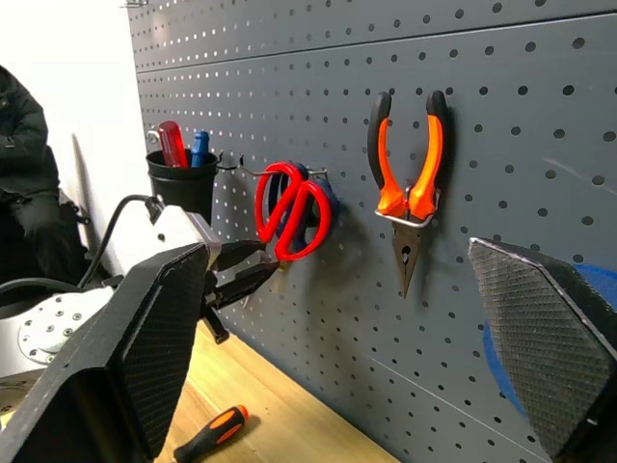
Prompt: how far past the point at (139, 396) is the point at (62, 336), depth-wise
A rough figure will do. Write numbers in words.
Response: Twenty-one centimetres

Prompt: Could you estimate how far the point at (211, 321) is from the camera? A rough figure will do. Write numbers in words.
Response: Thirty-four centimetres

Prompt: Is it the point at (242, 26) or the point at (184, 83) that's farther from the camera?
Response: The point at (184, 83)

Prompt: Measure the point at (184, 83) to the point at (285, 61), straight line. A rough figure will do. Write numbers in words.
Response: Twenty-three centimetres

